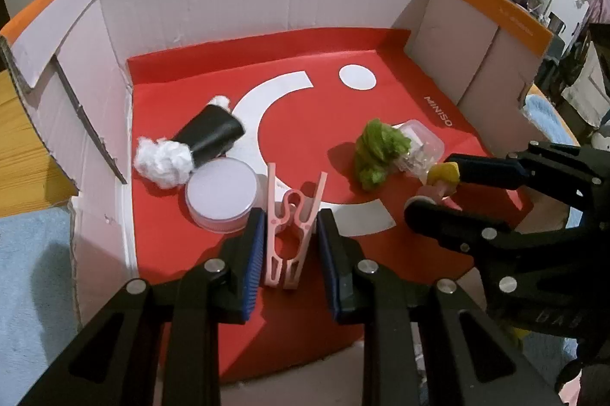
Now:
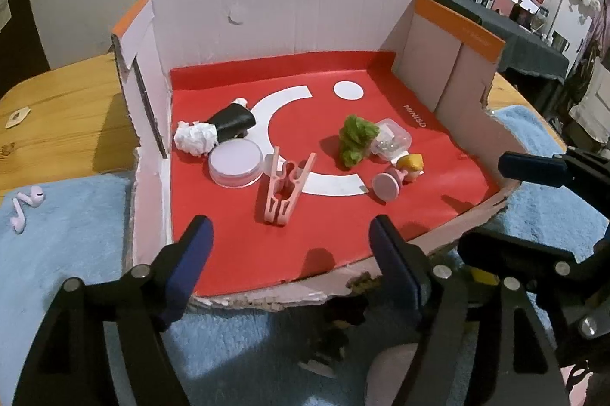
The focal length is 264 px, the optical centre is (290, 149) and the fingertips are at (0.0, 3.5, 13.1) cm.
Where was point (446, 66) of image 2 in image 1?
[477, 52]
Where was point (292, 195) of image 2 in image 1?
[301, 247]
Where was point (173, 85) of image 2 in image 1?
[133, 78]
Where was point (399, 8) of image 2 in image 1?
out of view
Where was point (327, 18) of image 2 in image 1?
out of view
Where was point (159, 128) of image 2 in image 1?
[110, 149]
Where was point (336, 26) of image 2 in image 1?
out of view
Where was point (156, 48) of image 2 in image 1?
[106, 32]
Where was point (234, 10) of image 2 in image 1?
out of view
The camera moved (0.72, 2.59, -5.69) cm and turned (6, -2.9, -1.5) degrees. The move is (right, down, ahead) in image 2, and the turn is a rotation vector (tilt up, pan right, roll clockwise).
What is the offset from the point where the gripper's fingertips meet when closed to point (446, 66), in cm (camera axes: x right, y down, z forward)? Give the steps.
In image 1: (477, 52)
Lens distortion: too large to triangulate
Estimated depth ≈ 23.0 cm
Right of the camera ≈ 16.2 cm
Down from the camera ≈ -8.7 cm
Offset = (right, down, depth) - fingertips = (16.2, -8.7, 23.0) - (0.0, 3.5, 13.1) = (16.2, -12.2, 9.9) cm
Between the fingers? no
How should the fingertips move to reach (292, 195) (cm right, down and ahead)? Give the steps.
In image 1: (301, 247)
Lens distortion: small
With the camera's turn undone = (301, 247) rotated by (-6, 2.9, 1.5) degrees = (312, 281)
Disparity in y = 281 - 195 = 86 px
Pixels from centre = 281 - 149 = 132 px
Depth = (focal length × move down - pixels from centre × move ahead) / disparity = (264 × 2.59 - 132 × (-5.69)) / 86 = (683.76 - (-751.08)) / 86 = 1434.84 / 86 = 16.7 cm
Right of the camera = (x - centre x) × depth / focal length = (292 - 290) × 16.7 / 264 = 0.1 cm
Down from the camera = (y - centre y) × depth / focal length = (195 - 149) × 16.7 / 264 = 2.9 cm
Offset = (right, down, depth) - fingertips = (0.1, 2.9, 16.7) - (0.0, 3.5, 13.1) = (0.1, -0.6, 3.6) cm
Between the fingers? no
